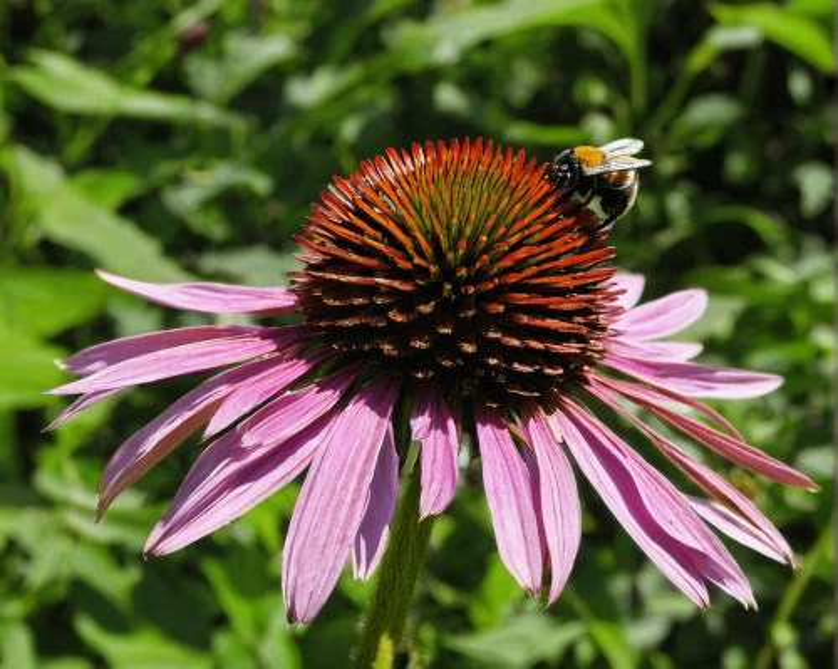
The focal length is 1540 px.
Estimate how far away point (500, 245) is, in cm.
19.8
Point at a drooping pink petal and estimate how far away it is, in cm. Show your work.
Pixel: (334, 500)
Opposite edges: (290, 621), (379, 378)
Size in pixels = √((379 - 290)² + (621 - 378)²) = 259 px
True size ≈ 3.0 cm
Depth = focal length × true size / size in pixels = 1540 × 3.0 / 259 = 17.8 cm
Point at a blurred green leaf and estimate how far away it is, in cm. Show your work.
Pixel: (106, 93)
Opposite edges: (9, 71), (238, 123)
Size in pixels = √((238 - 9)² + (123 - 71)²) = 235 px
True size ≈ 4.7 cm
Depth = focal length × true size / size in pixels = 1540 × 4.7 / 235 = 30.8 cm
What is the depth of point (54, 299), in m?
0.27
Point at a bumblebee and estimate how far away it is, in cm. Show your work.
Pixel: (602, 175)
Opposite edges: (553, 166), (639, 180)
Size in pixels = √((639 - 553)² + (180 - 166)²) = 87 px
True size ≈ 1.2 cm
Depth = focal length × true size / size in pixels = 1540 × 1.2 / 87 = 21.2 cm
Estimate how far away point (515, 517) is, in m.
0.18
